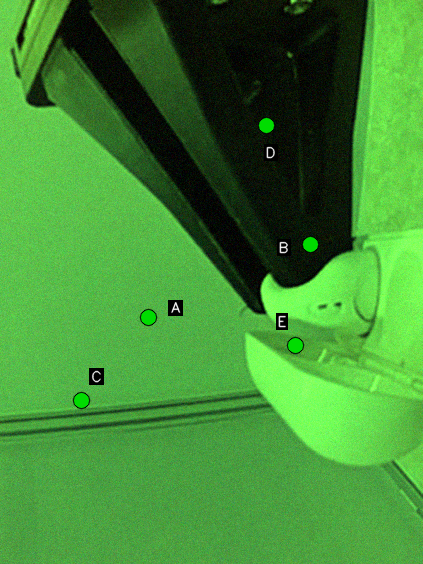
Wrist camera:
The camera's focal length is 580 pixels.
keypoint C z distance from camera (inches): 34.2
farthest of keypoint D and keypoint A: keypoint A
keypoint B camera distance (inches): 4.4
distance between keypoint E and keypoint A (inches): 29.6
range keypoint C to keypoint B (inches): 31.9
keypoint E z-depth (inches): 4.3
